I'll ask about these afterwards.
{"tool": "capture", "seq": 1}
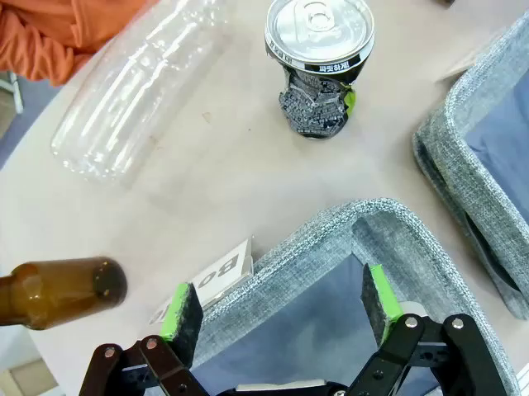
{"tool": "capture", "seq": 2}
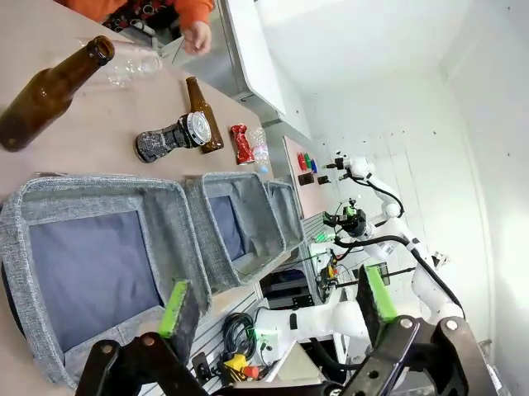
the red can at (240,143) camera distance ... 0.886 m
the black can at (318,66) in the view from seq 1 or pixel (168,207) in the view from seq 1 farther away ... pixel (168,207) in the view from seq 1
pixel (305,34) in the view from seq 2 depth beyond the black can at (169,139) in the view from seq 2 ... 1.675 m
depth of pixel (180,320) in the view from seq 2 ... 0.111 m
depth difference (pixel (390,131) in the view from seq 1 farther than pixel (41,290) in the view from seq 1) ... 0.077 m
